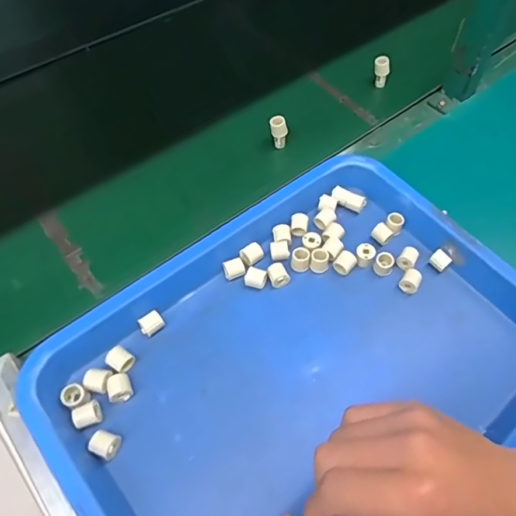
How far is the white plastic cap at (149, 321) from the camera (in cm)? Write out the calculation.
Opposite edges: (141, 331), (162, 316)
Physical size ≈ 2.5 cm
Apparent size = sqrt((162 - 141)^2 + (331 - 316)^2) = 26 px
Focal length ≈ 460 px
Depth = focal length * physical size / apparent size = 460 * 2.5 / 26 = 44.2 cm
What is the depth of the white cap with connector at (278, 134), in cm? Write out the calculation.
Opposite edges: (274, 115), (283, 148)
Physical size ≈ 4.3 cm
Apparent size = sqrt((283 - 274)^2 + (148 - 115)^2) = 34 px
Depth = focal length * physical size / apparent size = 460 * 4.3 / 34 = 58.2 cm
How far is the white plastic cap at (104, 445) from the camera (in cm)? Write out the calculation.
Opposite edges: (91, 436), (118, 450)
Physical size ≈ 2.6 cm
Apparent size = sqrt((118 - 91)^2 + (450 - 436)^2) = 30 px
Depth = focal length * physical size / apparent size = 460 * 2.6 / 30 = 39.9 cm
